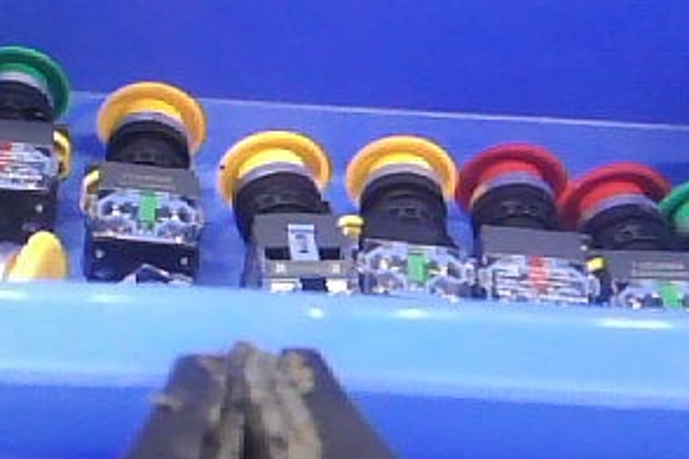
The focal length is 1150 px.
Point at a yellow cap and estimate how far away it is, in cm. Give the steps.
Pixel: (263, 148)
Endpoints: (219, 171), (328, 154)
Span in the image = sqrt((328 - 219)^2 + (171 - 154)^2) = 110 px
Actual span ≈ 3.7 cm
Distance = focal length * actual span / span in the image = 1150 * 3.7 / 110 = 38.7 cm
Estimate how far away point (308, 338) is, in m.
0.130
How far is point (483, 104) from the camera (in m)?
0.476
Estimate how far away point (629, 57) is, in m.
0.466
